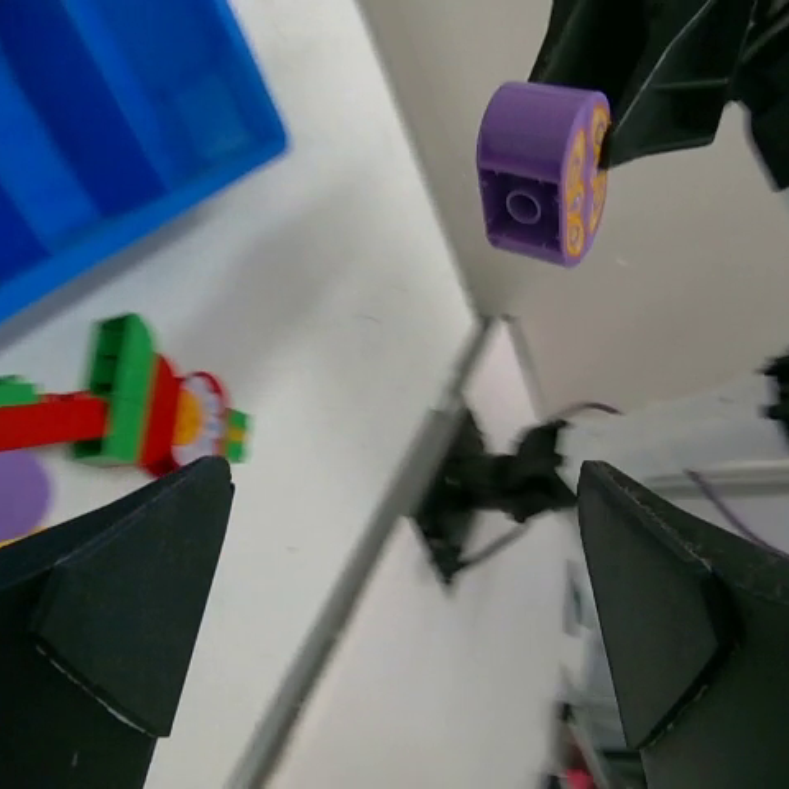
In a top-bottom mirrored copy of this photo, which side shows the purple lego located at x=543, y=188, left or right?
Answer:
Right
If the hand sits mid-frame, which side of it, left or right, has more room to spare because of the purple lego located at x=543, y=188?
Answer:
Left
